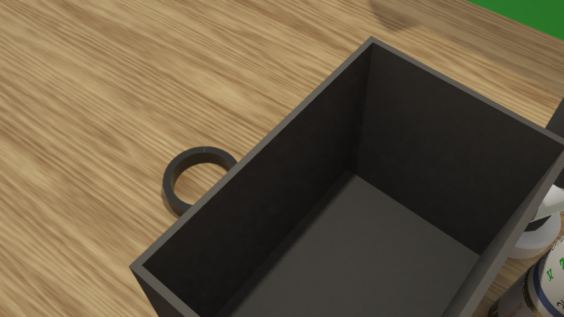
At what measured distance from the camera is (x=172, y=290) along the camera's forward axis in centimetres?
43.1

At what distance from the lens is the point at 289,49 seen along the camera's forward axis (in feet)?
2.604

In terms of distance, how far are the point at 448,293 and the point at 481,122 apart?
0.697ft

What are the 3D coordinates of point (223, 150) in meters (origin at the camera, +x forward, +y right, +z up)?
(0.658, -0.073, 0.010)

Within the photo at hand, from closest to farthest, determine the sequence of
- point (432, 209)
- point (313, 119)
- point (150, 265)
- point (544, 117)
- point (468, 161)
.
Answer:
point (150, 265) < point (313, 119) < point (468, 161) < point (432, 209) < point (544, 117)

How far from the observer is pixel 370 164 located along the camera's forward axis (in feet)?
2.058

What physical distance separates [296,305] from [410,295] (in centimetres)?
12.7

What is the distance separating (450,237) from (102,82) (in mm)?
517

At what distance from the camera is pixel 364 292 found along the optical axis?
1.894 ft

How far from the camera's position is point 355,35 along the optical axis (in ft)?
2.664

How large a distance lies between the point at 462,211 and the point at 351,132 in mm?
148

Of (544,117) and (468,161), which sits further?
(544,117)

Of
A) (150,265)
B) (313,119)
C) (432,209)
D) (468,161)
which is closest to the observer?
(150,265)

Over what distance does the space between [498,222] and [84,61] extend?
60.5cm

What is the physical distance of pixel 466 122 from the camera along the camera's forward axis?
0.479 metres

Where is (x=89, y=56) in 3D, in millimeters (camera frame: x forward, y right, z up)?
(781, -287, 152)

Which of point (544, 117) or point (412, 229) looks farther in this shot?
point (544, 117)

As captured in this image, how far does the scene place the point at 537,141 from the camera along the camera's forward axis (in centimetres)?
44.0

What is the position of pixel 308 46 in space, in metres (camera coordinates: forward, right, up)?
(0.798, 0.040, 0.171)

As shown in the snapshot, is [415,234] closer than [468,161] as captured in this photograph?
No

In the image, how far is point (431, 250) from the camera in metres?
0.607

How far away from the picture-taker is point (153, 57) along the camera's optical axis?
2.564ft

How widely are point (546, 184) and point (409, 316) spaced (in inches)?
9.01
